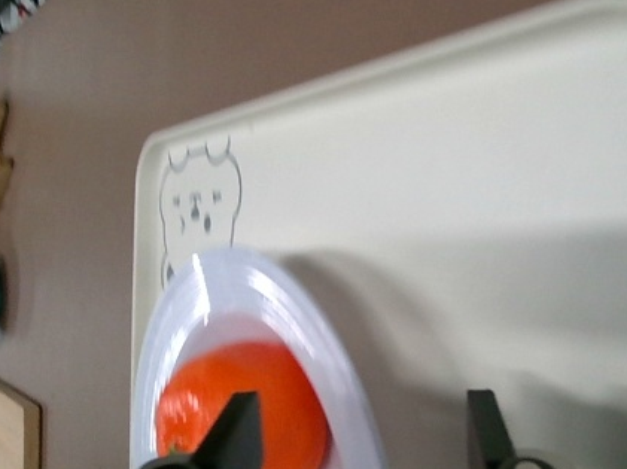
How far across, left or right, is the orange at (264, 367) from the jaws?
left by 41 millimeters

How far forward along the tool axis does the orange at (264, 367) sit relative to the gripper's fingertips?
56 millimeters

